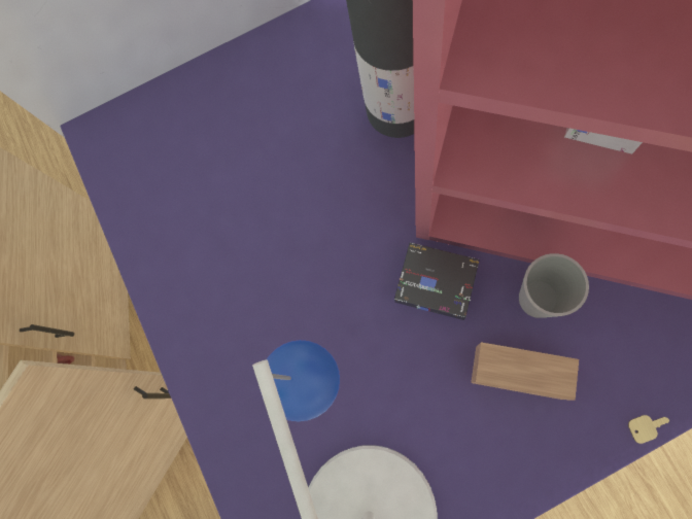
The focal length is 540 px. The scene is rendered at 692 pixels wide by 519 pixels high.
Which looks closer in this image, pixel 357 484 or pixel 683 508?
pixel 357 484

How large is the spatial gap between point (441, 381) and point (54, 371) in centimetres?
55.2

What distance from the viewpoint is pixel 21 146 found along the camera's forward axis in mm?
1703

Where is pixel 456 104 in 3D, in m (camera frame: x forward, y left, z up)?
(0.358, -0.074, 0.103)

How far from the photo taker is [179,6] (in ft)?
2.304

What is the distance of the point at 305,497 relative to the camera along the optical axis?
1.169 ft

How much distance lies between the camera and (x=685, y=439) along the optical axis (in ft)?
4.160

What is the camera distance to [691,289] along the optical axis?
0.611m

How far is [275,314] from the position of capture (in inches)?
26.98

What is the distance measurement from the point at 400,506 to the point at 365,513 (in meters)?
0.039

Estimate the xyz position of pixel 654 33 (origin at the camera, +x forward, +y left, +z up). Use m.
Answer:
(0.337, -0.198, 0.145)

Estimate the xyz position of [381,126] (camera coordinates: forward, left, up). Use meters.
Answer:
(0.704, -0.047, 0.173)

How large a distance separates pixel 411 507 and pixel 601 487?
90.3 cm

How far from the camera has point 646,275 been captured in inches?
24.46

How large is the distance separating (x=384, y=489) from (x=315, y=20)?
631 mm

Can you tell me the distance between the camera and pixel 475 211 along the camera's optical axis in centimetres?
66.7

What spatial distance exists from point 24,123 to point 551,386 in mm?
1750

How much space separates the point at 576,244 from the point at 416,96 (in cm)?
37.3

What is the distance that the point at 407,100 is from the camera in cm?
63.3
